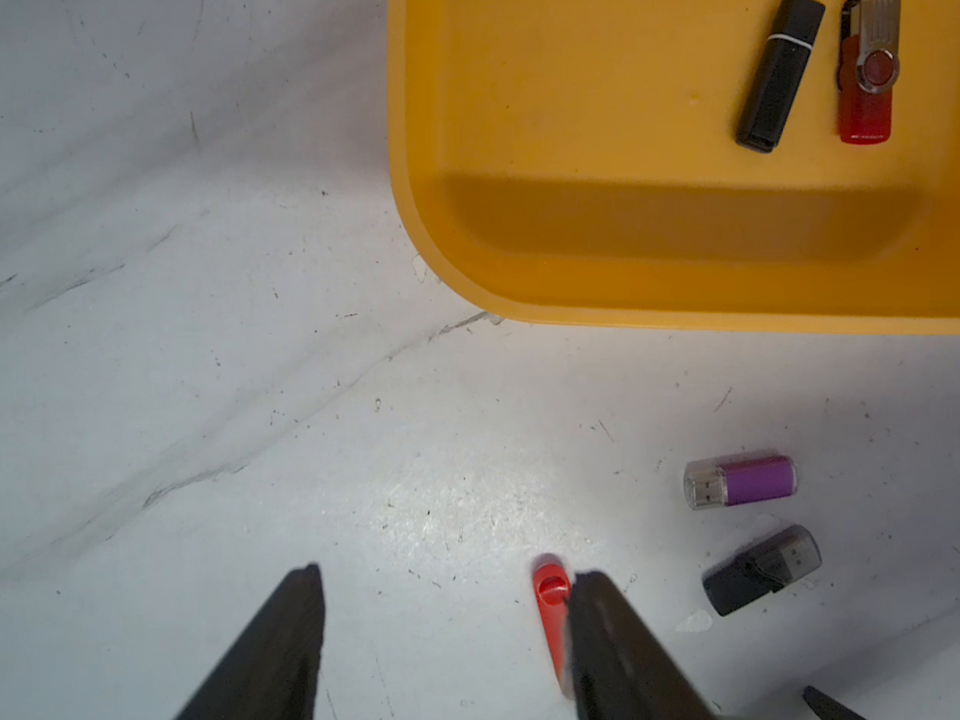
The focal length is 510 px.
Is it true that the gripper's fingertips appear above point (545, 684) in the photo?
Yes.
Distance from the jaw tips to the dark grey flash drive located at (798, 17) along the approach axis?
6.7 inches along the approach axis.
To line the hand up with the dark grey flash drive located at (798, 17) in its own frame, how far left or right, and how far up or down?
To center the dark grey flash drive located at (798, 17) on the tool axis, the gripper moves 5.4 inches to the right and 3.6 inches up.
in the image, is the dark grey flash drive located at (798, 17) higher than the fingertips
Yes.
